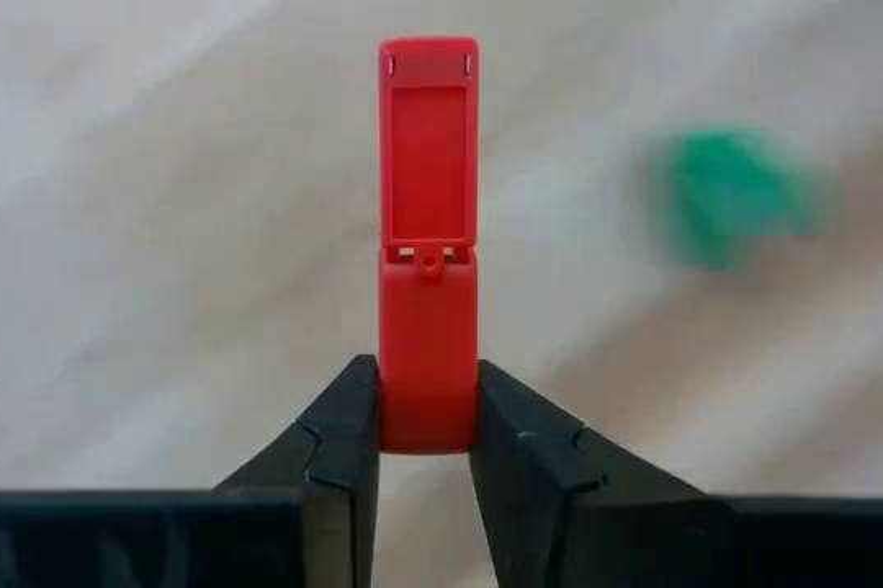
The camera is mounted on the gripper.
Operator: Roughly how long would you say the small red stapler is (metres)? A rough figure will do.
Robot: Probably 0.07 m.
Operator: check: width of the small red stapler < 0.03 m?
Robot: Yep
